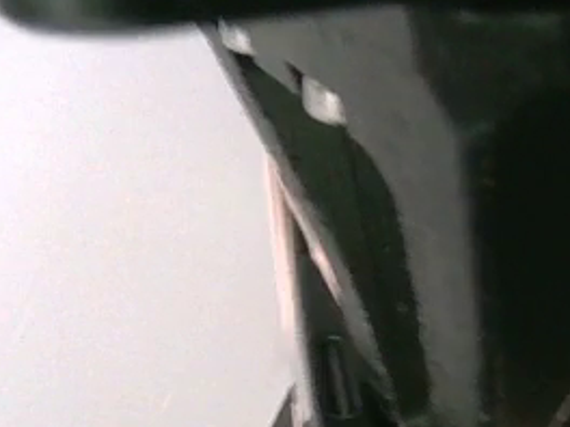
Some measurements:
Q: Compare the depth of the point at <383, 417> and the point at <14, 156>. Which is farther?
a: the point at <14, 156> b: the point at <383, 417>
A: a: the point at <14, 156>
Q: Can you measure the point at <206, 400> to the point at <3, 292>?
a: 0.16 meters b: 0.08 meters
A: a: 0.16 meters
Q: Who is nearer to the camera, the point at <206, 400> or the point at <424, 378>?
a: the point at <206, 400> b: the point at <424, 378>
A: b: the point at <424, 378>
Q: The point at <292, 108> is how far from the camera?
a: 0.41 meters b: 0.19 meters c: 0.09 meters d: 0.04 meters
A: c: 0.09 meters
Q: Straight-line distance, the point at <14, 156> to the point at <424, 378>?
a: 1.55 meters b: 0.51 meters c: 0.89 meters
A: b: 0.51 meters
